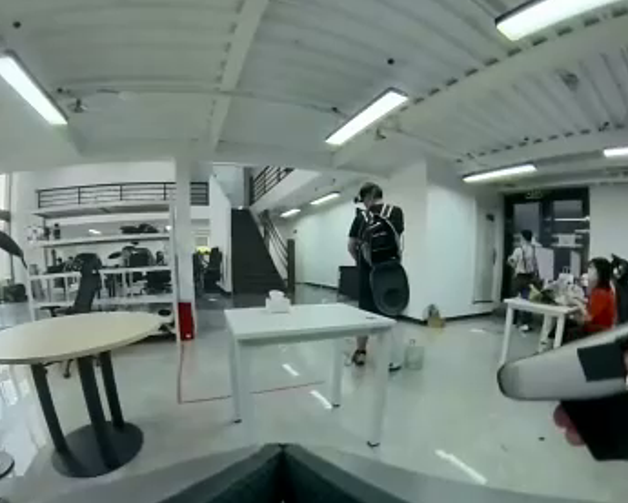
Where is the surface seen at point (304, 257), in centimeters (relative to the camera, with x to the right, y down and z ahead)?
(-20.7, 14.0, 640.1)

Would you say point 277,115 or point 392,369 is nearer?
point 392,369

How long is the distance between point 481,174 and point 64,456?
210.33 inches

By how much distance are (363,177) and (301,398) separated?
4372 millimetres

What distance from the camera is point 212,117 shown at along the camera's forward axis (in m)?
3.080

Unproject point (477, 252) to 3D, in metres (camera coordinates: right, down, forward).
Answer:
(3.103, -0.088, 4.999)

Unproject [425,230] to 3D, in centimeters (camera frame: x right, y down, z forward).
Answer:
(174.3, -36.7, 434.2)

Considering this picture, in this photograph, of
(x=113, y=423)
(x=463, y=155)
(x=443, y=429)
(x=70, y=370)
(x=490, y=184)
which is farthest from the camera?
(x=490, y=184)

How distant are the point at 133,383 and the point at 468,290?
531.2cm

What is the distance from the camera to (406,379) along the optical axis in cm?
213.6

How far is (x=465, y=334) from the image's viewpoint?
3693 mm

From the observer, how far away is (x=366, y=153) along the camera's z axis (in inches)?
174.34

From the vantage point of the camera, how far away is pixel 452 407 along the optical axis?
1.677 metres

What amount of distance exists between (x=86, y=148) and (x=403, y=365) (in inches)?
180.46

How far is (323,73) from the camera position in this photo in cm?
245.7

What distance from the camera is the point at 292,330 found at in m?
1.043

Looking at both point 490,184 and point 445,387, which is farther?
point 490,184

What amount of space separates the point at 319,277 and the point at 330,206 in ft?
5.152

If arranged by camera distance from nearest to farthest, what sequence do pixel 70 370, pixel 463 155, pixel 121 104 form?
pixel 70 370 < pixel 121 104 < pixel 463 155

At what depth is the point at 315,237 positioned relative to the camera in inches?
245.67

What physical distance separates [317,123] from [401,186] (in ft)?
6.544

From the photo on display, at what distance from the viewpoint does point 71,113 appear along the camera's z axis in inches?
88.92

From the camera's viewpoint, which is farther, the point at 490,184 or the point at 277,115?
the point at 490,184
